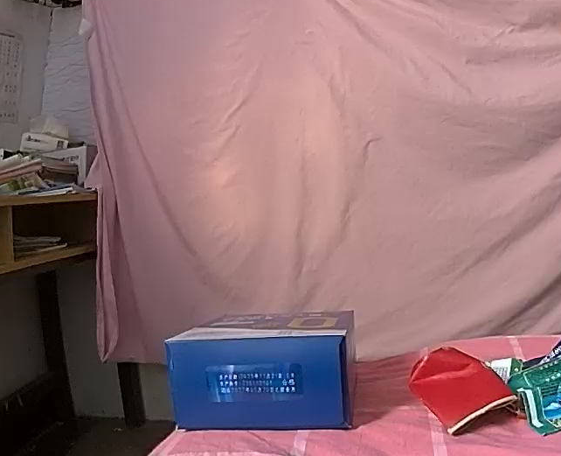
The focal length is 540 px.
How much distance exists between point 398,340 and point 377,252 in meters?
0.246

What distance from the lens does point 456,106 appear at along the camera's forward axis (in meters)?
1.368

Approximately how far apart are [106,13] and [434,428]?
5.042ft

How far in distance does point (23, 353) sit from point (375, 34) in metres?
1.382

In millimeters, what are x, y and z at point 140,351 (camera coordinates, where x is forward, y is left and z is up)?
(1484, 414, -329)

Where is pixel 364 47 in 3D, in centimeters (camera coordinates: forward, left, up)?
(141.9, -20.3, 50.2)

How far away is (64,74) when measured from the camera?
1.593 meters

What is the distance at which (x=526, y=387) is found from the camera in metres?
0.396

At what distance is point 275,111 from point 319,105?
4.67 inches

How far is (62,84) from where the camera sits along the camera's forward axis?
1.592 meters

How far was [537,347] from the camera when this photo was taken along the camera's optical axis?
1.776 feet

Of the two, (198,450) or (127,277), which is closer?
(198,450)

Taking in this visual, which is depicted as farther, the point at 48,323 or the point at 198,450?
the point at 48,323

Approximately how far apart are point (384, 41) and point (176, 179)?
0.674m

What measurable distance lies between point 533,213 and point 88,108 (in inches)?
52.22

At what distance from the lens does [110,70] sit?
1495mm

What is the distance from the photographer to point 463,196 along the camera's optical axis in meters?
1.375

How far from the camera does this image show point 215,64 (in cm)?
147.9

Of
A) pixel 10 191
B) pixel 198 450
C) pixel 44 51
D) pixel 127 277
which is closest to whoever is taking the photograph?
pixel 198 450

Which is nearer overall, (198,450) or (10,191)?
(198,450)

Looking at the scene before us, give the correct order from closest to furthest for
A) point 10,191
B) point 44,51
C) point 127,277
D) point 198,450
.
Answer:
point 198,450 → point 10,191 → point 127,277 → point 44,51

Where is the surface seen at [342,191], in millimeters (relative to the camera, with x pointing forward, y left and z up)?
(1433, -164, 98)

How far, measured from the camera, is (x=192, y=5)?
58.55 inches
